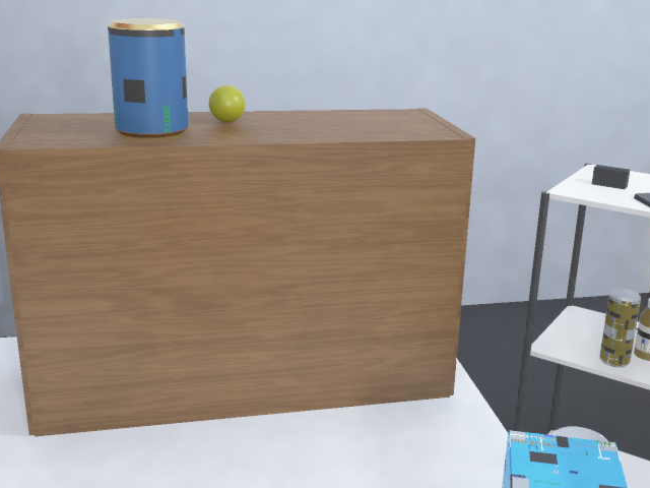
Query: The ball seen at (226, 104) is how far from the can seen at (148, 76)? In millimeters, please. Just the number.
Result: 105
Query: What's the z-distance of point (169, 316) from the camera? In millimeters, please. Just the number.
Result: 840
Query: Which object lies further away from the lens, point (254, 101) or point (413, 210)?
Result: point (254, 101)
